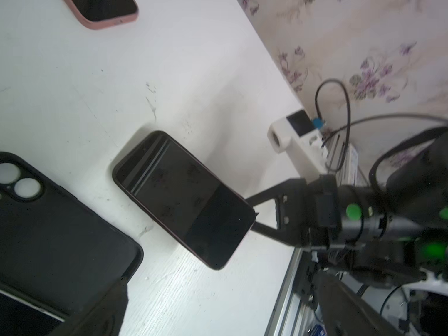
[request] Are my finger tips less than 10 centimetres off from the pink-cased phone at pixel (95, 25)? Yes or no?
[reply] No.
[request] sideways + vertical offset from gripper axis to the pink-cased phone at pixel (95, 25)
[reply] Move 14.6 centimetres left and 12.8 centimetres up.
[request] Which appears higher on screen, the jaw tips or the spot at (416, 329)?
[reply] The jaw tips are higher in the camera image.
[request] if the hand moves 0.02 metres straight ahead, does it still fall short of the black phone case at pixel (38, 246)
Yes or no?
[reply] Yes.
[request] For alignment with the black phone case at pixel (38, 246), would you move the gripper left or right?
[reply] The black phone case at pixel (38, 246)? left.
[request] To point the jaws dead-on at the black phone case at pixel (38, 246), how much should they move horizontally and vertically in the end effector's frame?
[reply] You'd move 15.8 centimetres left and 3.8 centimetres down.
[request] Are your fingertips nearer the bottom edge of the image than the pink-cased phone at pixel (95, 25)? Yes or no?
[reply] Yes.
